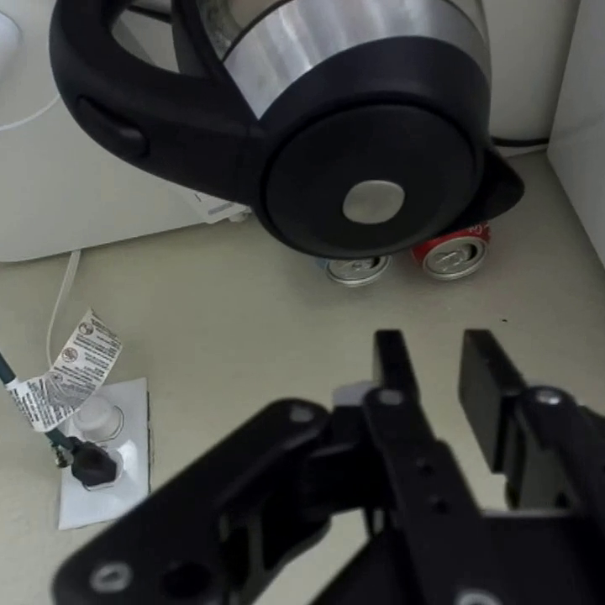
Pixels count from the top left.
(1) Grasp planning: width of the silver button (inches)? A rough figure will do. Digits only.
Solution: 1
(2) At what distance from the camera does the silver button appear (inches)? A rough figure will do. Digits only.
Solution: 10
